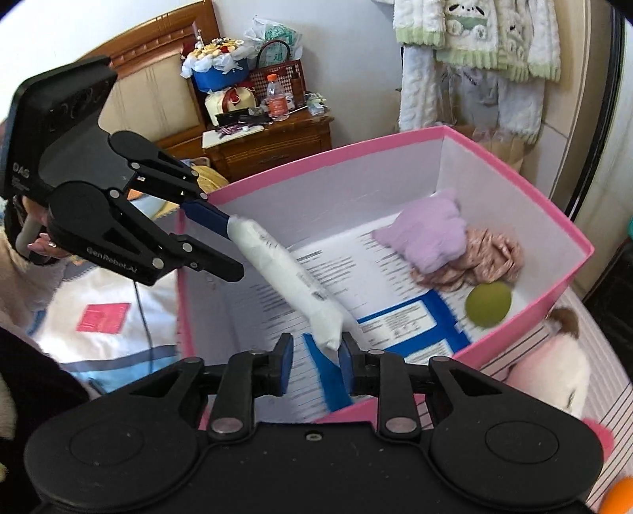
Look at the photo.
Prompt: I'm wondering how far point (x=258, y=161) is from the wooden nightstand at (x=269, y=146). Use a full sentence.
Response: Measured in 3D, the distance from the wooden nightstand at (x=269, y=146) to point (x=258, y=161) is 0.066 meters.

Prompt: Depth to the white plush at (x=554, y=380), please. Use a full sentence.
Response: The camera is separated from the white plush at (x=554, y=380) by 0.139 meters.

Prompt: Measure how much further back the wooden nightstand at (x=269, y=146) is relative to point (x=123, y=301). Use a full sentence.
Response: Relative to the camera, the wooden nightstand at (x=269, y=146) is deeper than point (x=123, y=301) by 0.309 meters.

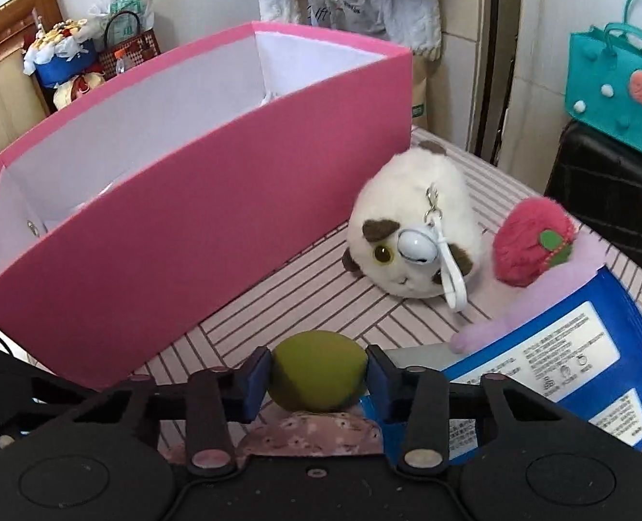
Prompt: I'm wondering how far the green sponge at (x=318, y=377) is from the pink box at (x=205, y=210). Use a full sentence.
Response: Measured in 3D, the distance from the pink box at (x=205, y=210) to the green sponge at (x=318, y=377) is 0.092 meters.

Prompt: Depth to the pink box at (x=205, y=210), please. Use a full sentence.
Response: The camera is separated from the pink box at (x=205, y=210) by 0.164 meters.

Prompt: Measure how much further back point (x=150, y=122) is relative to the green sponge at (x=318, y=377). Use a full sentence.
Response: Relative to the camera, point (x=150, y=122) is deeper than the green sponge at (x=318, y=377) by 0.145 meters.

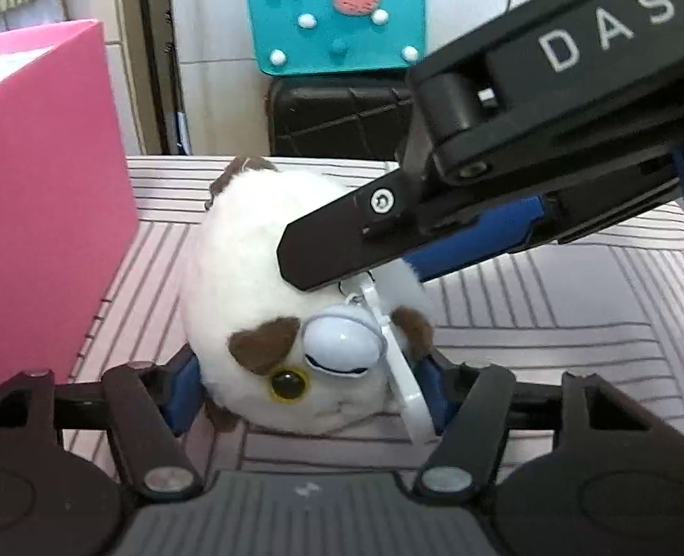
Prompt: I'm wondering how far the round white plush toy at (x=276, y=285) is from the pale blue bell at (x=339, y=341). Use a full sentence.
Response: Measured in 3D, the distance from the pale blue bell at (x=339, y=341) to the round white plush toy at (x=276, y=285) is 0.023 meters.

Prompt: Depth to the round white plush toy at (x=276, y=285), please. Use a full sentence.
Response: The camera is separated from the round white plush toy at (x=276, y=285) by 0.119 meters.

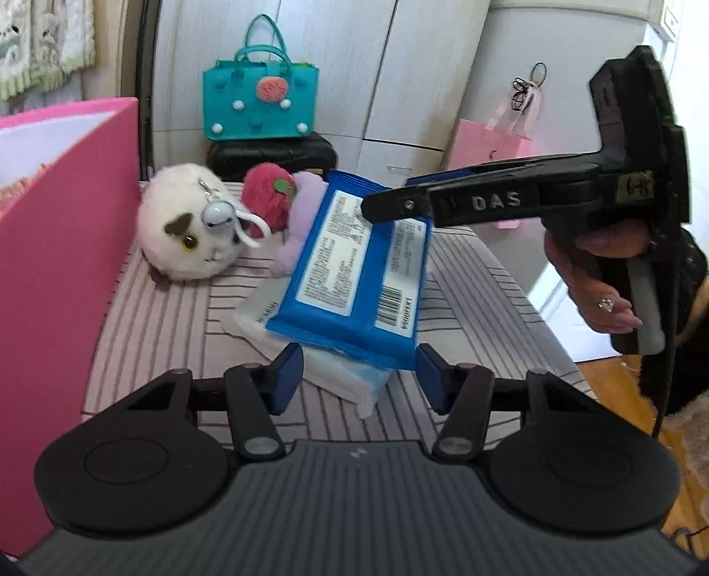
Prompt: I'm wondering how far the blue wipes pack at (x=355, y=270) is from the black suitcase at (x=270, y=153). Use a full sentence.
Response: Measured in 3D, the distance from the black suitcase at (x=270, y=153) to the blue wipes pack at (x=355, y=270) is 0.679 meters.

Prompt: Depth to point (x=504, y=84), please. Tell me briefly.
Response: The camera is separated from point (x=504, y=84) by 0.827 meters.

